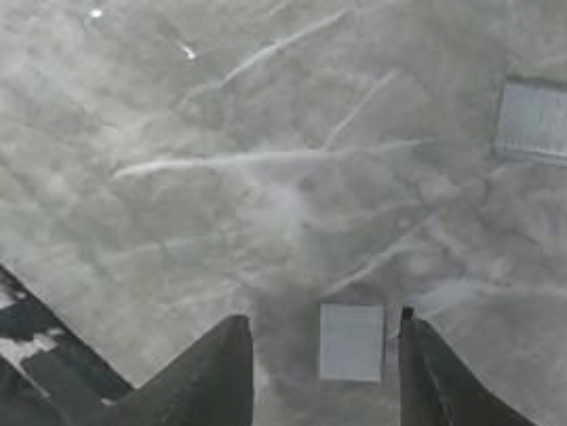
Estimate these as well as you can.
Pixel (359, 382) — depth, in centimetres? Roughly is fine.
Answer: ~16 centimetres
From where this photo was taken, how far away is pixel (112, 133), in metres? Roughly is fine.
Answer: ~0.15 metres
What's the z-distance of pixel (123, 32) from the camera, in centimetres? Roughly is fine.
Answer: ~14 centimetres
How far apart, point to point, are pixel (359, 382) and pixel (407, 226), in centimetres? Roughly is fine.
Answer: ~3 centimetres
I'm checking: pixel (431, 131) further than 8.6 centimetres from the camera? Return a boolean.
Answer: true
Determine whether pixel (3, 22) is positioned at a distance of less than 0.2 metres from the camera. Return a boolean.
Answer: true
